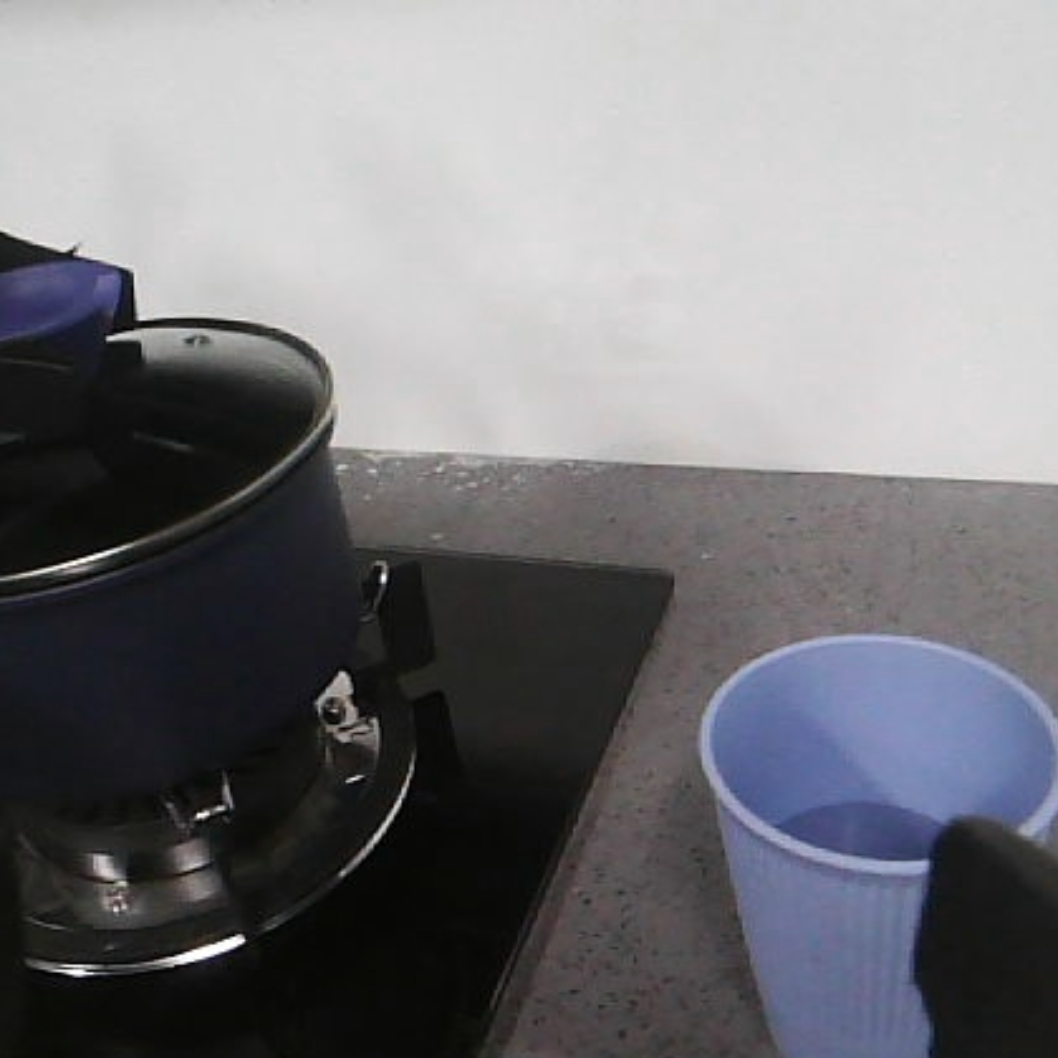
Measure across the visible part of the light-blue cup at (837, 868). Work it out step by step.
Actual size: about 11.0 cm
Opposite edges: (770, 1028), (934, 643)
Size in pixels = sqrt((934 - 770)^2 + (1028 - 643)^2) = 418 px
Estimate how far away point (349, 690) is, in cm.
47.8
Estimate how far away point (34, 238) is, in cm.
67.7
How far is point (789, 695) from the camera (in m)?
0.32
